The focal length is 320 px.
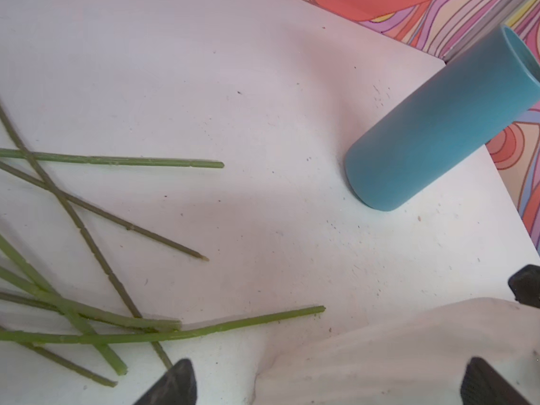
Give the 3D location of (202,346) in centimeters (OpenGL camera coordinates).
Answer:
(-4.8, -10.2, -25.6)

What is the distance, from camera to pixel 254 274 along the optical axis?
0.973 feet

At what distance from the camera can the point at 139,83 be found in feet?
1.092

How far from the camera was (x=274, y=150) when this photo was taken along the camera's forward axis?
0.367 m

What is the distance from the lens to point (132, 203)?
282 mm

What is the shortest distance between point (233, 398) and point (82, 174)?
197 millimetres

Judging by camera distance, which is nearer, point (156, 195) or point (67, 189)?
point (67, 189)

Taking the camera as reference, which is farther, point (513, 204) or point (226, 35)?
point (513, 204)

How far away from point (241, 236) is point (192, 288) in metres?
0.061

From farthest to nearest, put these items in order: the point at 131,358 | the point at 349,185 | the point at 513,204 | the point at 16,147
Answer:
the point at 513,204, the point at 349,185, the point at 16,147, the point at 131,358

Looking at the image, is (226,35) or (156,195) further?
(226,35)

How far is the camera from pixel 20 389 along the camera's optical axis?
0.214m

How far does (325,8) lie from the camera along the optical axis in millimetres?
593

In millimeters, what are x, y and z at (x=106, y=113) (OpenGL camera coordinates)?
(-137, 72, -307)

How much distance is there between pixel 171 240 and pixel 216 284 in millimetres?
50

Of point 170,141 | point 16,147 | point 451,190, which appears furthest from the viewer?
point 451,190

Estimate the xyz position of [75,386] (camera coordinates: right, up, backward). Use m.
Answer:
(-0.115, -0.105, -0.222)

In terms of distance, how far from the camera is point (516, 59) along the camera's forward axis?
227mm

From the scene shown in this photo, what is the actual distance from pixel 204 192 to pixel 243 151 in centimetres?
6.5

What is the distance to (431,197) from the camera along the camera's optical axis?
457 millimetres

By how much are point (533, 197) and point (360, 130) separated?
44.3 centimetres

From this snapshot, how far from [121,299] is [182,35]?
275 millimetres

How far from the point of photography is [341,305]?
31.7 cm
